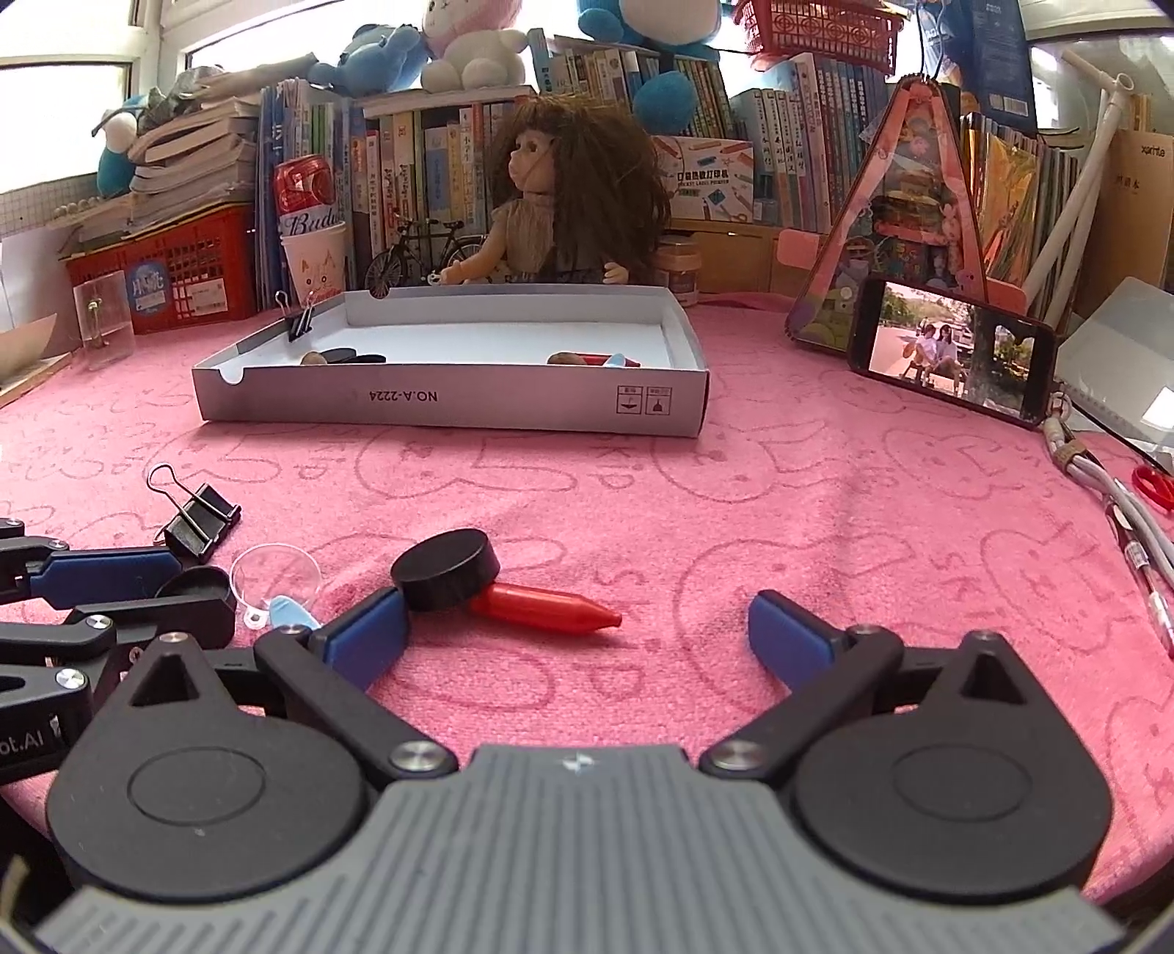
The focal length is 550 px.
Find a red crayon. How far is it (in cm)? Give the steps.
Position in the image: (544, 610)
Opposite edges: (474, 597), (621, 622)
Size in the image = √((621 - 474)² + (622 - 597)²) = 149 px
Actual size ≈ 4.4 cm
Distance = focal length × actual size / size in the image = 550 × 4.4 / 149 = 16.2 cm
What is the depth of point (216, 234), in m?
0.53
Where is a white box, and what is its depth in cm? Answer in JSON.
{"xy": [456, 404], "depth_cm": 26.8}
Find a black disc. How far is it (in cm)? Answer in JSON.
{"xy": [446, 569], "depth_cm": 15.1}
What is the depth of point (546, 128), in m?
0.43
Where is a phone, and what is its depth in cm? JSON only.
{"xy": [954, 353], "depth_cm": 33.0}
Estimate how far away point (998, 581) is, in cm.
16.6
